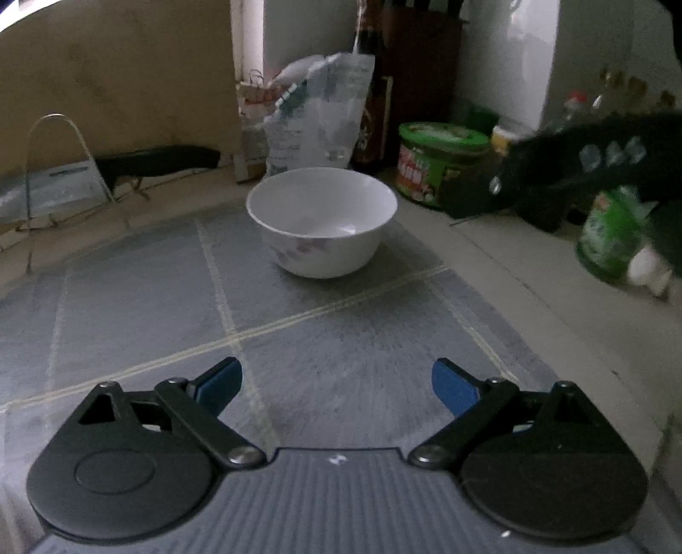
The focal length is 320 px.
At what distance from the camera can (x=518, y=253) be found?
0.279 metres

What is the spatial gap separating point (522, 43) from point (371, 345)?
386mm

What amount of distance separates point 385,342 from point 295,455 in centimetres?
13.8

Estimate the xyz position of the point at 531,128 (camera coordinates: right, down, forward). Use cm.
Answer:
(23.1, -18.4, 30.2)

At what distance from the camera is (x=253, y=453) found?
61 millimetres

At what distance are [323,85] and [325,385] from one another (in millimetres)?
288

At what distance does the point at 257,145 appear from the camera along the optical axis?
0.334 m

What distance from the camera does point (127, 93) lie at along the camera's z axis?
217mm

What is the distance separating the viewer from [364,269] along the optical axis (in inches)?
9.66

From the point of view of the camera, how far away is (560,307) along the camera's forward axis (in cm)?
22.4

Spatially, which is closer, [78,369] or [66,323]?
[78,369]

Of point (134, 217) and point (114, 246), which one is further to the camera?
point (134, 217)

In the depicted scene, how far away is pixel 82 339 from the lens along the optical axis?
0.172 meters

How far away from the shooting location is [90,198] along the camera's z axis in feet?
0.758

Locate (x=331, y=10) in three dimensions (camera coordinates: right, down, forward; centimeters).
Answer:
(-1.1, -36.1, 31.2)

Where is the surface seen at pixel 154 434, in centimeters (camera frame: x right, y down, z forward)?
(-4.5, 3.7, 6.1)

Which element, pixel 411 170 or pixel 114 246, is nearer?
pixel 114 246

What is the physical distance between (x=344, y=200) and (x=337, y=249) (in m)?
0.085

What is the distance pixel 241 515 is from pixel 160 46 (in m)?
0.360

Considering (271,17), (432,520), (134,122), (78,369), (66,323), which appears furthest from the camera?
(271,17)

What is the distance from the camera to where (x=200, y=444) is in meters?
0.064

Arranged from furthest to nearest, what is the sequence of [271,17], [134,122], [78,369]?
[271,17] → [134,122] → [78,369]

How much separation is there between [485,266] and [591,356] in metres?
0.122
